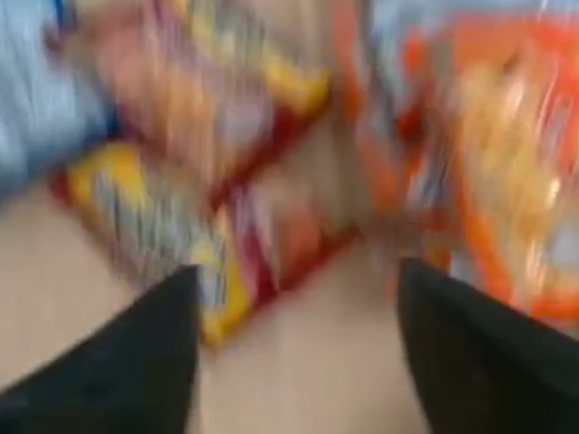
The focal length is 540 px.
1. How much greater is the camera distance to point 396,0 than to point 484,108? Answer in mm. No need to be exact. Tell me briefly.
Close to 63 mm.
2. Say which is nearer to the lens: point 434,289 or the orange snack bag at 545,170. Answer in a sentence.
Point 434,289 is closer.
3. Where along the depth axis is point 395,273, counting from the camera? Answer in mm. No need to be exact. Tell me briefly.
Roughly 314 mm from the viewpoint.
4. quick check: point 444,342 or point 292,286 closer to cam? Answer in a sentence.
Point 444,342 is in front.
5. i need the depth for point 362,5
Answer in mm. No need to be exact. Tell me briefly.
319 mm, roughly.
